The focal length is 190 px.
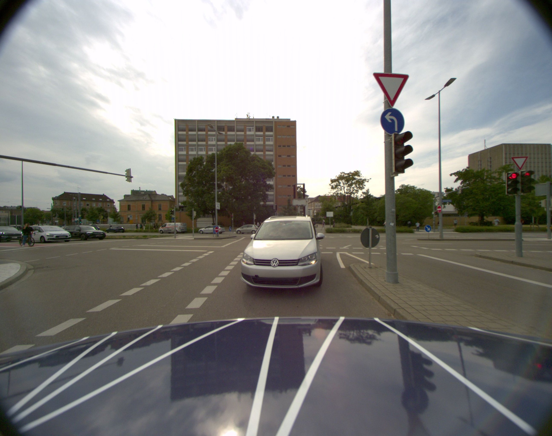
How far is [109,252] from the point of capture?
11.6 m

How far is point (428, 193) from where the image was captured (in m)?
31.8

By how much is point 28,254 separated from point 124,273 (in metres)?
10.9

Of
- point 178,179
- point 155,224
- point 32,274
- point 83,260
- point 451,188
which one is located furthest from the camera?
point 178,179

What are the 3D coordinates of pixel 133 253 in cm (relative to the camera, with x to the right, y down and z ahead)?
(-800, 187, 1079)

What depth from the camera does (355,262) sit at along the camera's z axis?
7590 millimetres

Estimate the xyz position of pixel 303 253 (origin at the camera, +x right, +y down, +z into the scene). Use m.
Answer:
(0.59, 0.74, 4.31)

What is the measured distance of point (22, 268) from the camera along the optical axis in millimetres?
7540

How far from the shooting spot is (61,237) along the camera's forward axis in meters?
18.4

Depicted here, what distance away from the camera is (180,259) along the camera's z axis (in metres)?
8.88

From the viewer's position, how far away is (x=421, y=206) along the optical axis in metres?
31.3

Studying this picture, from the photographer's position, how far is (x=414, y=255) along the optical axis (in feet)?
29.2

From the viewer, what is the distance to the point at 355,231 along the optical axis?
29.7 metres

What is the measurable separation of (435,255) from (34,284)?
14782mm

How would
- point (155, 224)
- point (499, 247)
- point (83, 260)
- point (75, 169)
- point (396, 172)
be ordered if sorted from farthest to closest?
point (155, 224) → point (75, 169) → point (499, 247) → point (83, 260) → point (396, 172)

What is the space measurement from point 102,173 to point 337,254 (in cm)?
1741

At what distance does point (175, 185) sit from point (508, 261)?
250ft

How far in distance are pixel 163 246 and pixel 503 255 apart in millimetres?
19189

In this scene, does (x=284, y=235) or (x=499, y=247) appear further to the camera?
(x=499, y=247)

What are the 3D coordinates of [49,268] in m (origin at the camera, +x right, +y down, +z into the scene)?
(-9.20, 1.96, 7.82)

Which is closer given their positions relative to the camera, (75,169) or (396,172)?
(396,172)

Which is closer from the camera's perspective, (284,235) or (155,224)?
(284,235)

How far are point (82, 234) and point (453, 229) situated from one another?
168ft
